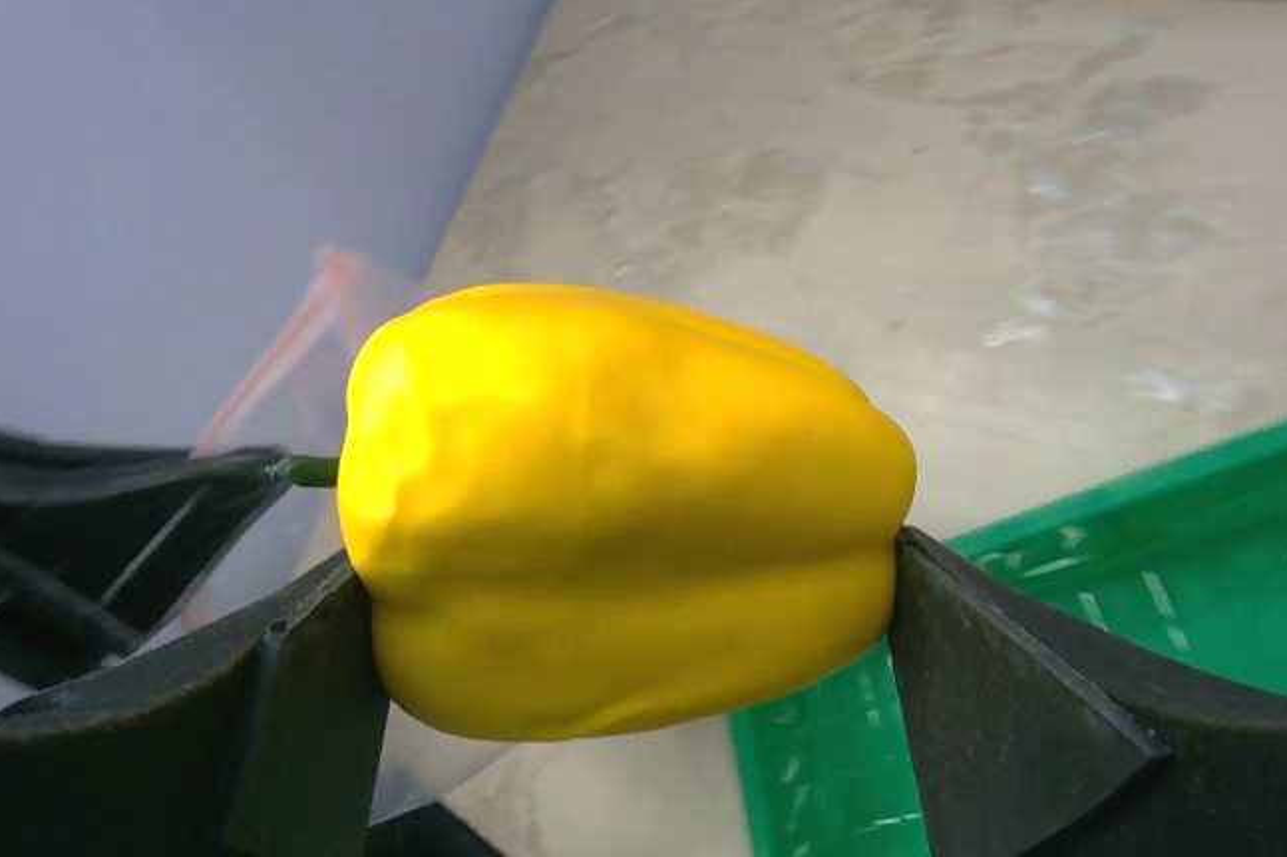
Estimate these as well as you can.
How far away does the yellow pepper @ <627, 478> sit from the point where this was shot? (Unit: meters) 0.107 meters
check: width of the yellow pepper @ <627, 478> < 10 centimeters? yes
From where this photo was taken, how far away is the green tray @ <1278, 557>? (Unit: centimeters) 34.7 centimeters
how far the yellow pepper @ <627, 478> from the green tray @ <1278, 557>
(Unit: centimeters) 35.5 centimeters
